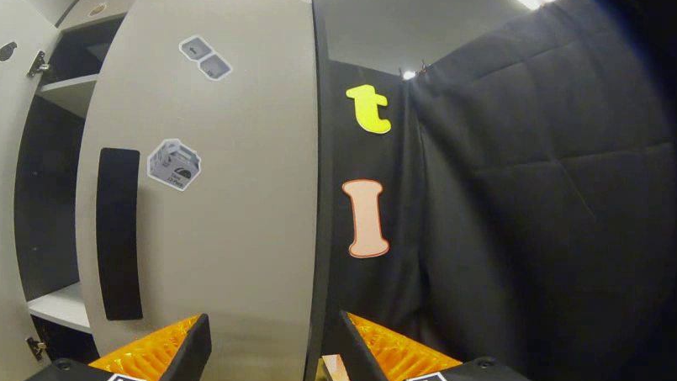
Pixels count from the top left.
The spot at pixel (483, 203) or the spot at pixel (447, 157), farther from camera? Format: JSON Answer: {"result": "spot at pixel (447, 157)"}
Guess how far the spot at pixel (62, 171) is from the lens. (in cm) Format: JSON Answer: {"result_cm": 34.1}
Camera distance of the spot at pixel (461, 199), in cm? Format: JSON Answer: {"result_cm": 91.8}
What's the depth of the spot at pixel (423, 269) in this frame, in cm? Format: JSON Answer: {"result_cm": 99.8}
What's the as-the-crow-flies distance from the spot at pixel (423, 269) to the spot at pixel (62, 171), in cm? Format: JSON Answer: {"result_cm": 120.6}
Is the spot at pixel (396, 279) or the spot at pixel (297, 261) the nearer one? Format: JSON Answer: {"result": "spot at pixel (297, 261)"}
